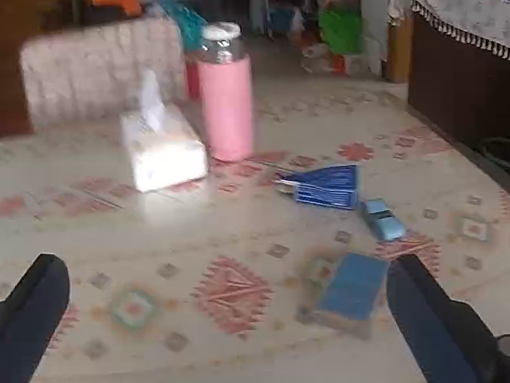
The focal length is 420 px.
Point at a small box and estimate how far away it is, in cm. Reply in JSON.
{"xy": [165, 157], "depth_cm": 52.9}
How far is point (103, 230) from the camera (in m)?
0.475
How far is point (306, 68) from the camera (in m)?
3.222
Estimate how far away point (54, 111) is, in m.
1.002
